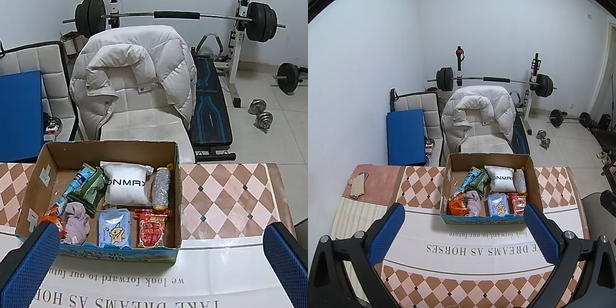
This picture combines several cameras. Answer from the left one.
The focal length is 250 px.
> What's the distance from my viewpoint to the open cardboard box @ [35, 185] in cm?
51.1 cm.
> what is distance of the red snack bag @ [151, 227] to the camera
Measure in cm.
49.0 cm.
> Please compute the straight-line distance between the white pillow pack @ [127, 187] and point [164, 0]. Measure in cm.
177.0 cm.
